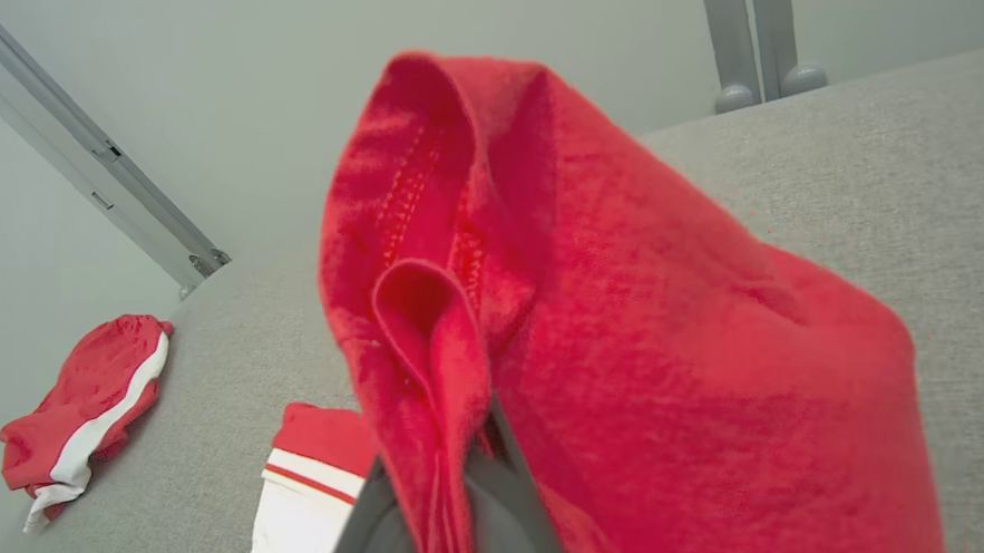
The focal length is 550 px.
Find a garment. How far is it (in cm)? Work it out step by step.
Location: (69, 434)
Edge pixels: (18, 487), (164, 322)
Size in pixels = √((164 − 18)² + (487 − 322)²) = 220 px
Physical size ≈ 19.1 cm
Depth = focal length × physical size ÷ size in pixels = 550 × 19.1 ÷ 220 = 47.8 cm
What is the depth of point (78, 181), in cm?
91.3
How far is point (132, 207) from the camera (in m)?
0.998
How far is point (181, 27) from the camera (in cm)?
76.8
